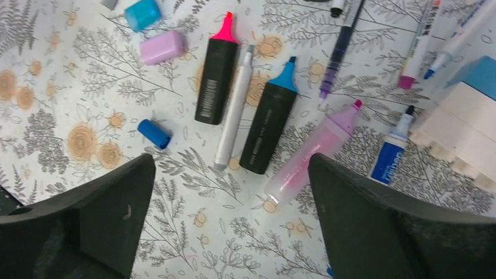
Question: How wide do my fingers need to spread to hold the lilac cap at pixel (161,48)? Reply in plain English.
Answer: Probably around 2.3 centimetres.

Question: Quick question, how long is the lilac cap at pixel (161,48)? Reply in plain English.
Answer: Roughly 4.3 centimetres at its longest.

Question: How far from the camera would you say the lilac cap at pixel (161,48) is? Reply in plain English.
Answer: The depth is 26.1 centimetres.

